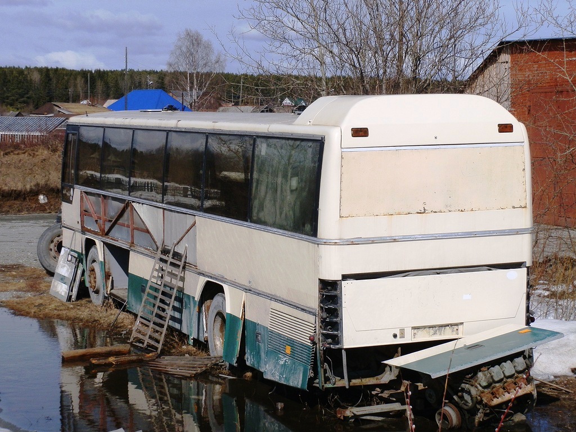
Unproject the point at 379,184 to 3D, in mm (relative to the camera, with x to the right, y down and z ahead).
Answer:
(850, -296, 7344)

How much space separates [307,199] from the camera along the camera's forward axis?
7508mm

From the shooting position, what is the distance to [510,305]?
7.76 metres

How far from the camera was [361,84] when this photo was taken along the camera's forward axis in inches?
594

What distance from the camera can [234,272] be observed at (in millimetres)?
8992

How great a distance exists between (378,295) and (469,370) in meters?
1.06

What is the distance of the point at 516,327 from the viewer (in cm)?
772

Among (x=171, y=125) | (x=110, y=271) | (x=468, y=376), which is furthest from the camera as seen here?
(x=110, y=271)

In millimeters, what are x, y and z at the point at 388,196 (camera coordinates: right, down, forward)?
(944, -181, 7379)

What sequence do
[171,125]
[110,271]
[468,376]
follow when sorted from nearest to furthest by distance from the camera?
1. [468,376]
2. [171,125]
3. [110,271]

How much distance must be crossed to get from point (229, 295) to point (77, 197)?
19.0 feet

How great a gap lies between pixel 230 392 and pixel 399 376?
2.07 meters

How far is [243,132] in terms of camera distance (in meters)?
8.88

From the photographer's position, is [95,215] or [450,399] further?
[95,215]

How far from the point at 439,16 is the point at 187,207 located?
7201mm

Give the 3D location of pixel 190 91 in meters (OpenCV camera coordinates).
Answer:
(-8.46, -10.82, 68.88)

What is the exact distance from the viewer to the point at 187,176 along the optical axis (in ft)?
33.4

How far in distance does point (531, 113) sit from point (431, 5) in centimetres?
654

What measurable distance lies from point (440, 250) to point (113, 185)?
21.6 feet

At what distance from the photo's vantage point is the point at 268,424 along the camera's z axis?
768 cm

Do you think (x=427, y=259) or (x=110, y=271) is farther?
(x=110, y=271)

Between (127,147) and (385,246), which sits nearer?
(385,246)

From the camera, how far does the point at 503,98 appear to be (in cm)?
1589
